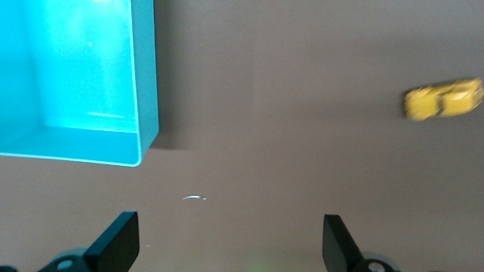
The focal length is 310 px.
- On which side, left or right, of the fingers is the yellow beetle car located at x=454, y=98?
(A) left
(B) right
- (B) right
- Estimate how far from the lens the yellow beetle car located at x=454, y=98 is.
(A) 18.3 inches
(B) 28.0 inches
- (A) 18.3 inches
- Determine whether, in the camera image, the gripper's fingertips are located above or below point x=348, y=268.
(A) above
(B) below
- (A) above
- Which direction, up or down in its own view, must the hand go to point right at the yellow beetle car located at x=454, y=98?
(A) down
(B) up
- (B) up
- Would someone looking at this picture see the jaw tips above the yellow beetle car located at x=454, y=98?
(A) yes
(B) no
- (B) no
